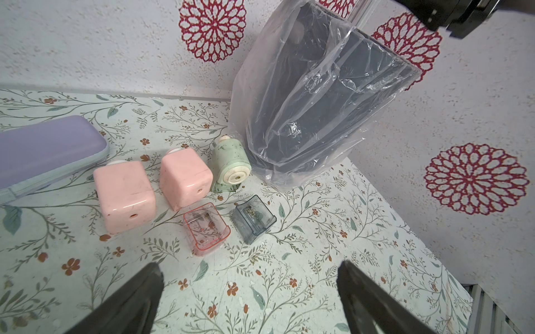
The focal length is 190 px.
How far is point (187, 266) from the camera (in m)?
0.258
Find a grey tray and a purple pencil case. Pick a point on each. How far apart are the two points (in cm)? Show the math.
Grey tray: at (254, 218), depth ≈ 32.6 cm
Purple pencil case: at (43, 150), depth ≈ 23.9 cm
Gap in the image plane ≈ 29.0 cm
Depth gap = 32.6 - 23.9 = 8.7 cm
Total distance = √(gap in the image plane² + depth gap²) = √(29.0² + 8.7²) = 30.3 cm
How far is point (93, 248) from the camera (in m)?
0.232
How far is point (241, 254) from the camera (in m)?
0.296
